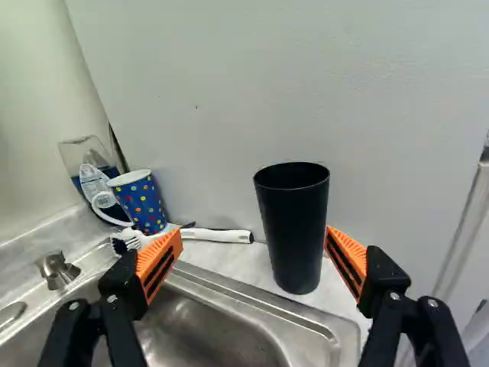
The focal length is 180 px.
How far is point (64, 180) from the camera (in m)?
0.408
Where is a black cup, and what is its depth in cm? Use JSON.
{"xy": [304, 202], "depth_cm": 18.4}
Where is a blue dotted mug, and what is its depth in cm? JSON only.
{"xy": [134, 191], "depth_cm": 37.8}
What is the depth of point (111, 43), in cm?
32.4
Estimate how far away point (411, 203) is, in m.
0.221
